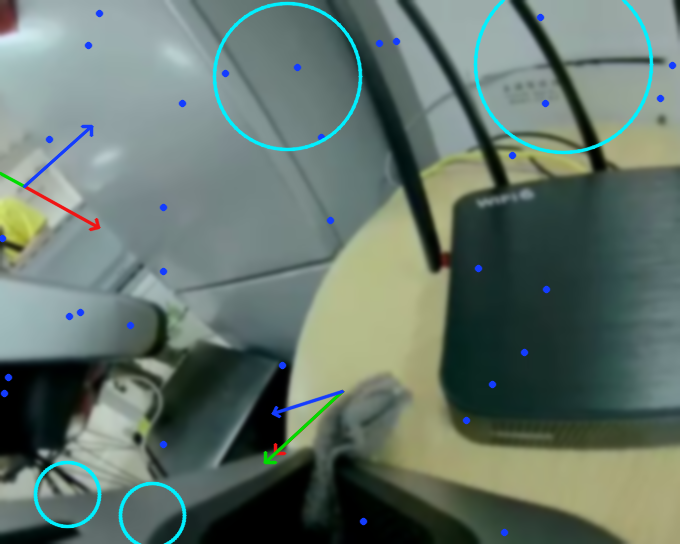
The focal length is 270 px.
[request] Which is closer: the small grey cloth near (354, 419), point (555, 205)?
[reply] The small grey cloth near (354, 419), by the look of it.
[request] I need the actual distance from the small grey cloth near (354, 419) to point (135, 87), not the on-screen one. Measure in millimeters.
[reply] Looks like 427 millimeters.
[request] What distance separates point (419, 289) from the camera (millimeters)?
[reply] Looks like 218 millimeters.
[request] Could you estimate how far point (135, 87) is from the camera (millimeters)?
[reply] It's roughly 264 millimeters from the lens.
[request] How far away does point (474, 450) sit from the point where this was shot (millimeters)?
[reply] I'd say 113 millimeters.
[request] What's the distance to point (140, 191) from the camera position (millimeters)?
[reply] It's 397 millimeters away.
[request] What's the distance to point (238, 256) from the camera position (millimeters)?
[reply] About 440 millimeters.
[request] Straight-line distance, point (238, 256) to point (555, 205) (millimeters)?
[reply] Estimated: 420 millimeters.
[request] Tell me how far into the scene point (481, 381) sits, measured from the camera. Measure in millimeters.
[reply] Roughly 100 millimeters from the viewpoint.
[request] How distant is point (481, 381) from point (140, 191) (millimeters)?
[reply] Around 527 millimeters.
